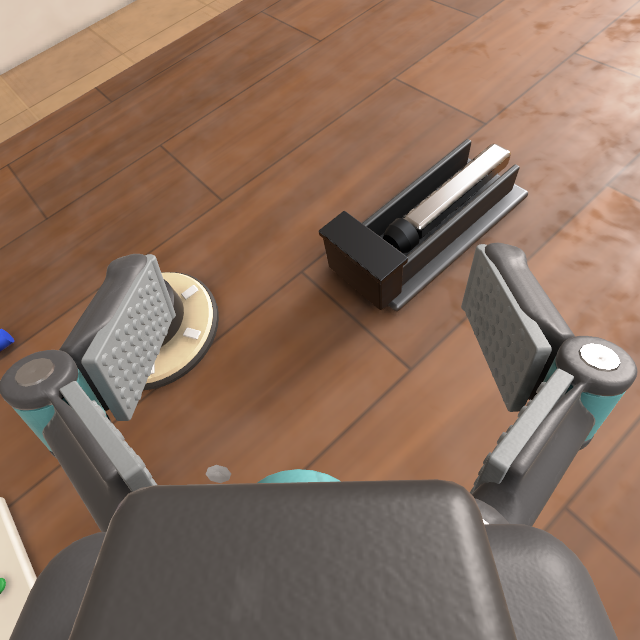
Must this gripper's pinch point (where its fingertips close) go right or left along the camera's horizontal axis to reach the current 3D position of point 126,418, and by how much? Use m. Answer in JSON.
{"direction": "left", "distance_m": 0.049}

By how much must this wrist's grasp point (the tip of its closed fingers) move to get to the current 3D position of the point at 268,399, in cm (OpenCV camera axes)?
(-3.9, 7.4, 19.0)

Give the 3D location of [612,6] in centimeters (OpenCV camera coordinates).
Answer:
(34.4, -36.9, 49.7)

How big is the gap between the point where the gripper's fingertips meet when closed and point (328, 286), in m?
0.232

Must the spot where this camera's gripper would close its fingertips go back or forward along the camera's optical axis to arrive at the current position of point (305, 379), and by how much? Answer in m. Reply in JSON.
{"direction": "forward", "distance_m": 0.194}

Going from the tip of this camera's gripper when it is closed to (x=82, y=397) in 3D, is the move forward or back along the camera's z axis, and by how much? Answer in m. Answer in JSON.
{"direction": "back", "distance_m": 0.048}

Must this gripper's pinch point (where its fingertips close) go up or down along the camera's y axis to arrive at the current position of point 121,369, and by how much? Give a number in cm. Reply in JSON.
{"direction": "down", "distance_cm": 2.5}

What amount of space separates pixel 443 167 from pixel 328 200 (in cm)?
11.0

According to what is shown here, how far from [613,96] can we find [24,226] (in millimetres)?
631

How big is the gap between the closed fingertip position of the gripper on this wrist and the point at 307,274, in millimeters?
242

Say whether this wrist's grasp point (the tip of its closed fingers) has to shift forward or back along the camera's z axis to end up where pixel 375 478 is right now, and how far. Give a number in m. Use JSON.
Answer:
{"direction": "forward", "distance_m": 0.152}

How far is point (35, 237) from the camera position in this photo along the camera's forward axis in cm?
44.8

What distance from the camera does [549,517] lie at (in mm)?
263

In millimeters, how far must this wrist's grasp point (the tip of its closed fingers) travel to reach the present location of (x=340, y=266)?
209

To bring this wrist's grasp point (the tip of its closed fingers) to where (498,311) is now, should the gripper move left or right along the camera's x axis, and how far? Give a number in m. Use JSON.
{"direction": "right", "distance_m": 0.048}

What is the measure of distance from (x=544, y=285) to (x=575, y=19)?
38.0 centimetres

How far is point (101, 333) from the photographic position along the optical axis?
10.3 cm

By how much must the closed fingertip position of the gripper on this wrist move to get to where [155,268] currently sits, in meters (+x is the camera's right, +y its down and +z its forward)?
(-0.049, -0.003, -0.008)

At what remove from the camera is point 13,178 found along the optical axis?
19.76 inches

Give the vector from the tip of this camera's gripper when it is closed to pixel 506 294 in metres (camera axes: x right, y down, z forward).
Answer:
(0.049, 0.006, -0.027)
